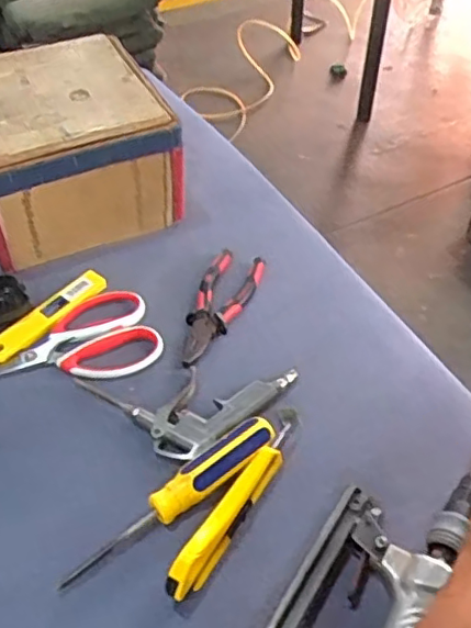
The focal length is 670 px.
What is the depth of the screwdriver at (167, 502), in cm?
50.3
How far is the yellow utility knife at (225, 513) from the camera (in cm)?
49.1
